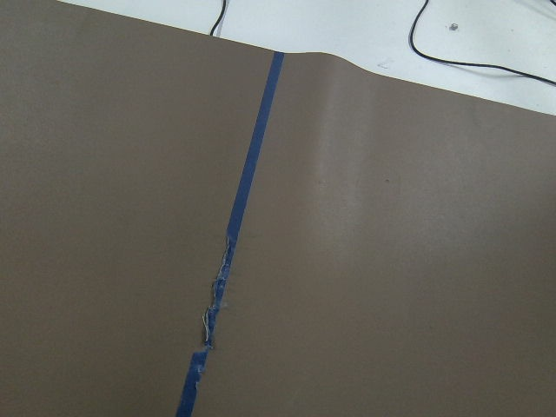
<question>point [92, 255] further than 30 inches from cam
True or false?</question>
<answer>False.</answer>
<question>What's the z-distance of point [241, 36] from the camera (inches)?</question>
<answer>The camera is 21.2 inches from point [241, 36].</answer>
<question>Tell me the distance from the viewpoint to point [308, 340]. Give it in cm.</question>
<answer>Roughly 29.8 centimeters from the viewpoint.</answer>
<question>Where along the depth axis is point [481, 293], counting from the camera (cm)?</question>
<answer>I'd estimate 32.6 centimeters.</answer>
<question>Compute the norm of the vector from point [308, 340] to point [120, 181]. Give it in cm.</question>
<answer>That's roughly 19.7 centimeters.</answer>
